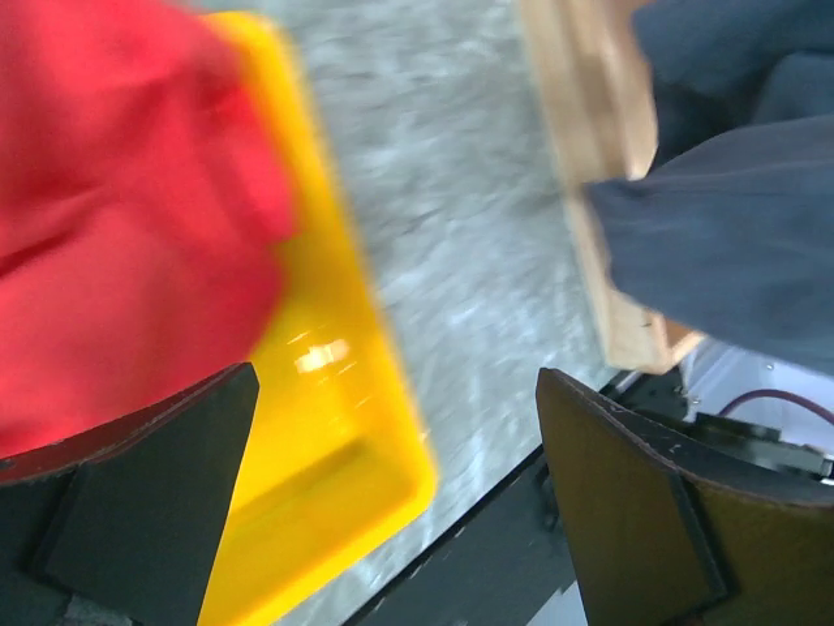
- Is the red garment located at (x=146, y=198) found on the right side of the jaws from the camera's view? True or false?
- False
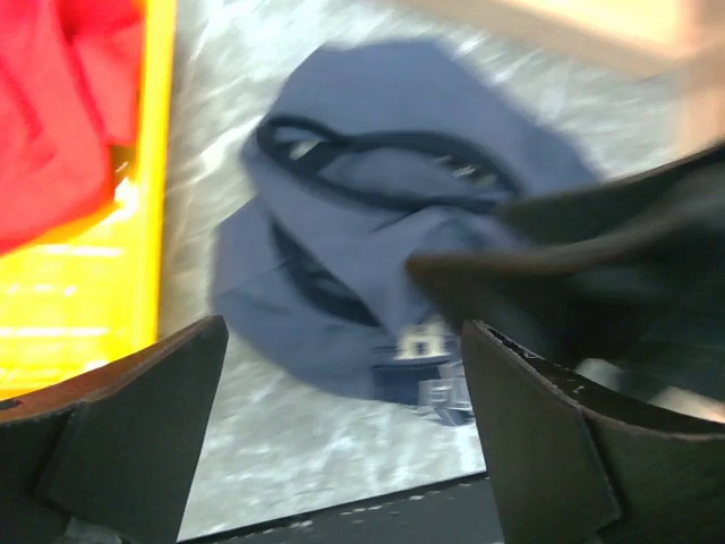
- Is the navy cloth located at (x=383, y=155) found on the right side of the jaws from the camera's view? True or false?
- True
